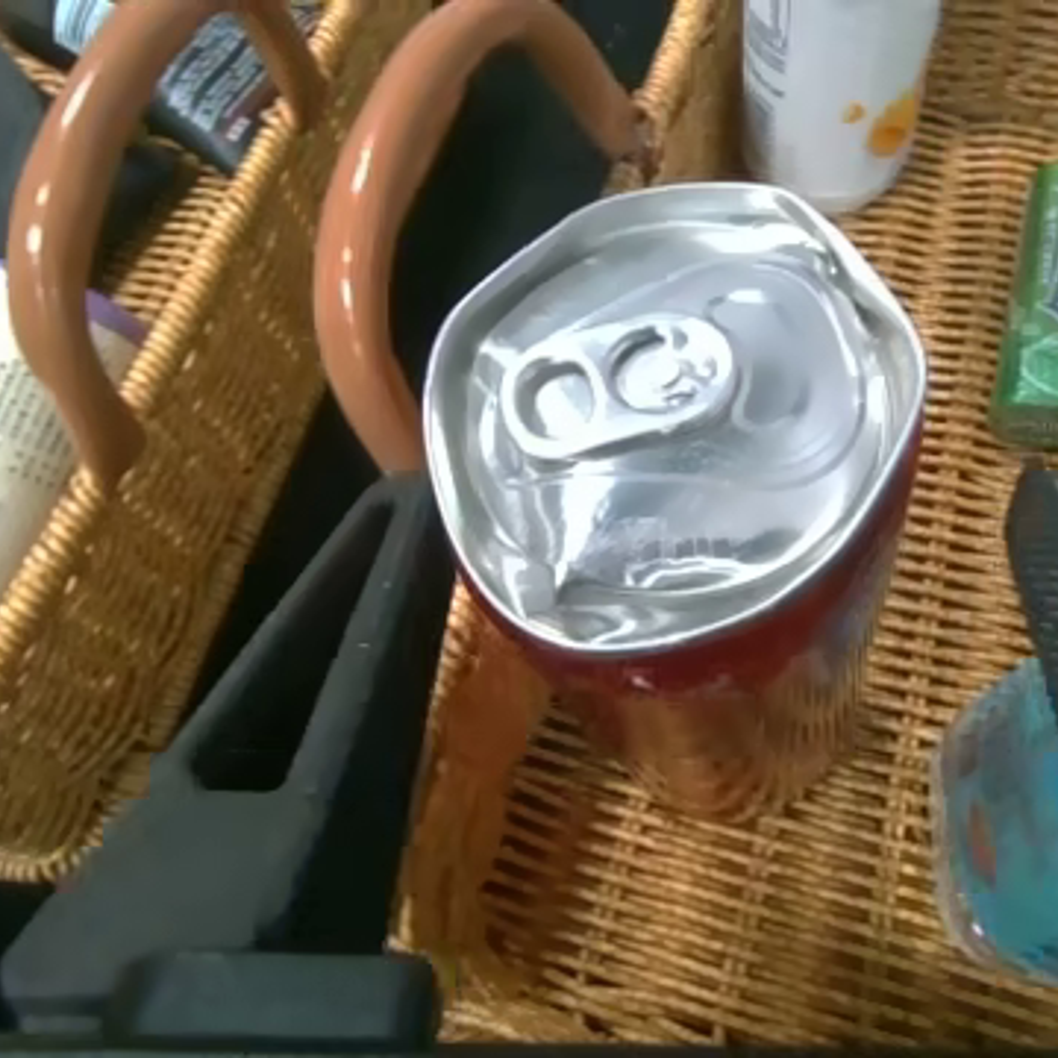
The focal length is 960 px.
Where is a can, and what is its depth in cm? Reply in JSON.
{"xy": [833, 48], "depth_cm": 23.8}
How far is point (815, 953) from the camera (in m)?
0.217
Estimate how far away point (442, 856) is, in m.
0.194
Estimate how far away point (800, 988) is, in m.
0.214
